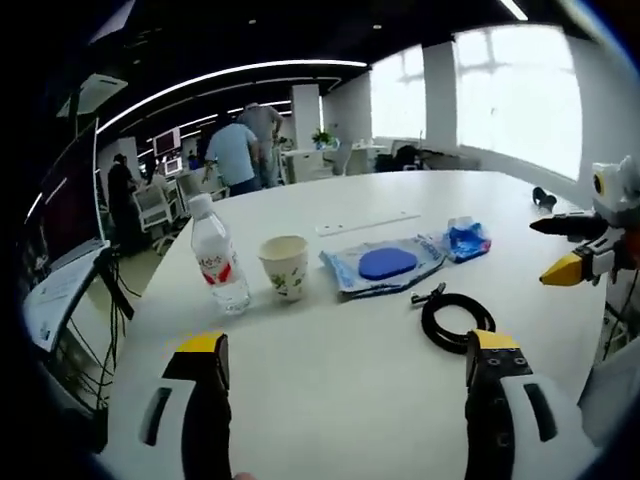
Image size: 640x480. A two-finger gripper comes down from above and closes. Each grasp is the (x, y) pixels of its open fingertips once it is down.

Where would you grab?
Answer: [[256, 270], [315, 257]]

